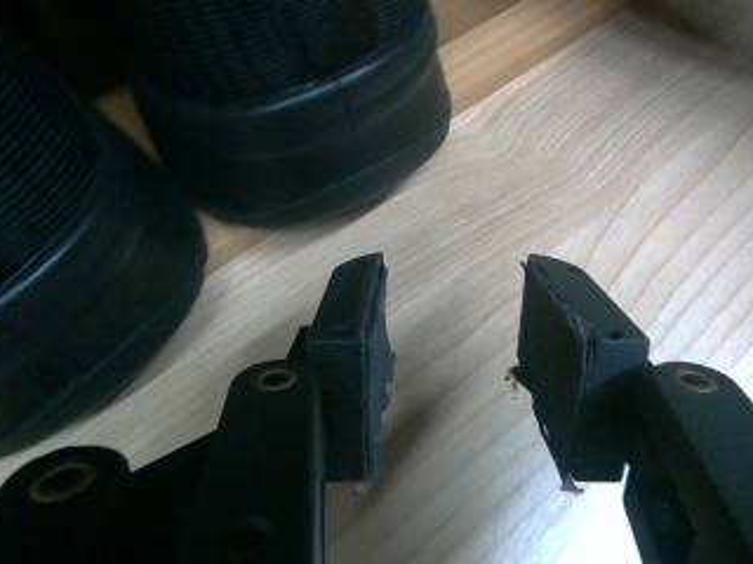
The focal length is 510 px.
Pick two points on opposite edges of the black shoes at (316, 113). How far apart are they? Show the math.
Physical size ≈ 7.5 cm
Endpoints: (144, 113), (448, 113)
Apparent size = 448 - 144 = 304 px
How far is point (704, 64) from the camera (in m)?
0.186
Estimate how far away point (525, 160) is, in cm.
16.7
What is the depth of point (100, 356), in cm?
10.4
